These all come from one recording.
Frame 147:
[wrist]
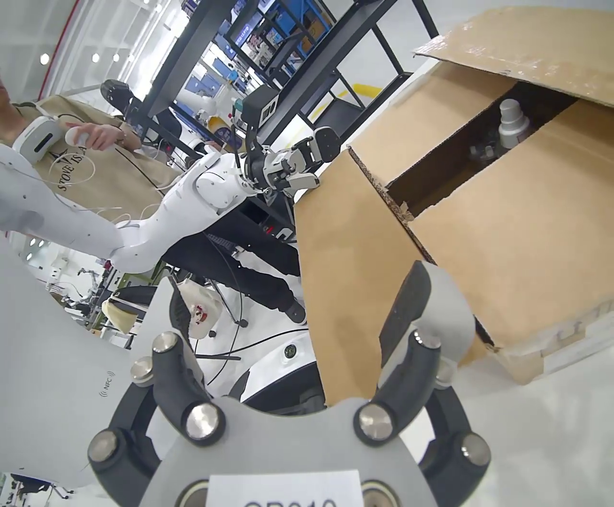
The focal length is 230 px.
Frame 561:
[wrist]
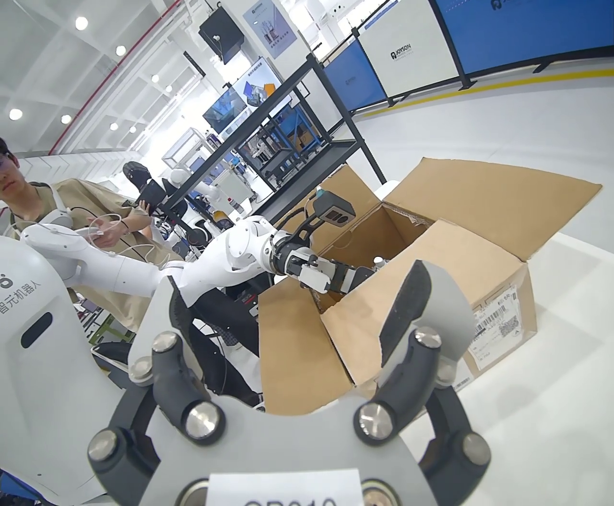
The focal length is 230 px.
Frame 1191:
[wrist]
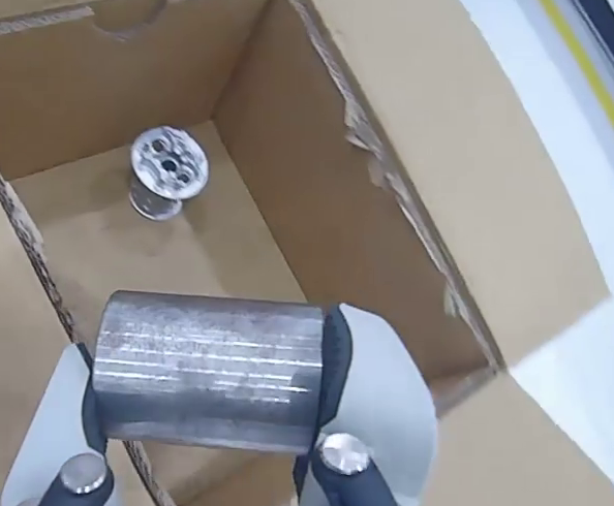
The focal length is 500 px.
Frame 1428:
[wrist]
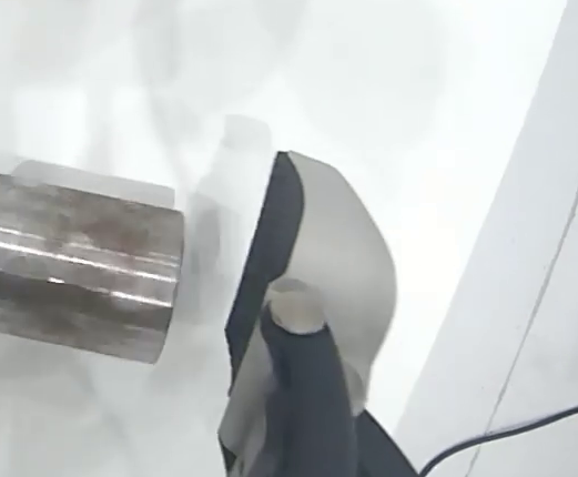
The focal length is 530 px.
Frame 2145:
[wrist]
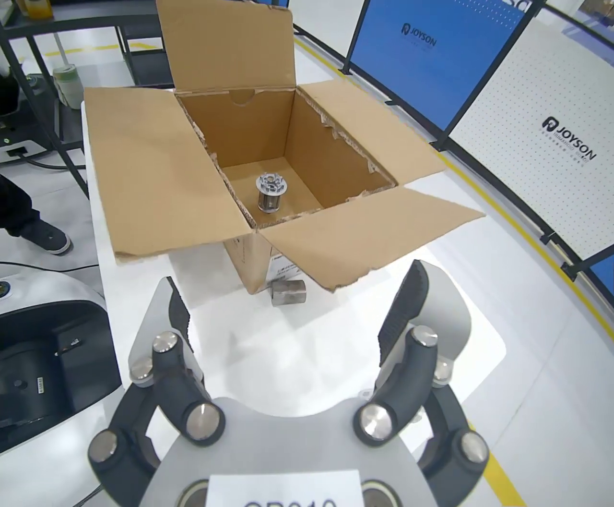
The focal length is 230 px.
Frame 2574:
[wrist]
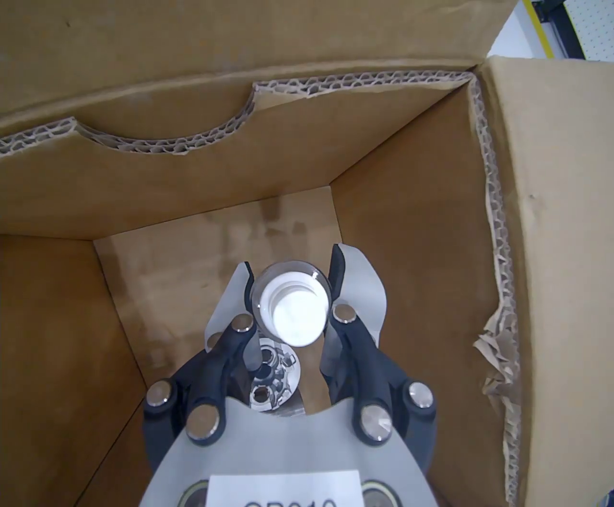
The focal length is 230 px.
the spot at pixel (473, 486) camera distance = 14.6 centimeters.
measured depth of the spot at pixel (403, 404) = 6.5 centimeters.
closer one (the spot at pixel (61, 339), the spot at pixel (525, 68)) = The spot at pixel (525, 68).
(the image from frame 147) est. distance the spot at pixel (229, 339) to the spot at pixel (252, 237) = 89.0 centimeters.
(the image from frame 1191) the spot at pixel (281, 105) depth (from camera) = 39.9 centimeters.
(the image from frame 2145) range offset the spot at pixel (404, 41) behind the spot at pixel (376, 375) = 167.4 centimeters.
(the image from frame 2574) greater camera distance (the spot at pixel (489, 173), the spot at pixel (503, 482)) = The spot at pixel (503, 482).
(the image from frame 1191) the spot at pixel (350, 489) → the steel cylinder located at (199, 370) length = 4.1 centimeters.
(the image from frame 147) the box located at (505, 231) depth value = 13.7 centimeters.
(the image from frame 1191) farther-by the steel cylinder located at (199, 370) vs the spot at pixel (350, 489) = 2.4 centimeters.
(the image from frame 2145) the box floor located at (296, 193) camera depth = 50.0 centimeters.
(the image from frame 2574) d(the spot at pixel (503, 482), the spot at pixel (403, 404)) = 12.8 centimeters.
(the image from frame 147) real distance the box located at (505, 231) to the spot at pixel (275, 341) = 135.9 centimeters.
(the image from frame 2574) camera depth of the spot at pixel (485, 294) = 10.5 centimeters.
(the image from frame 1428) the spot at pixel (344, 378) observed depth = 8.5 centimeters.
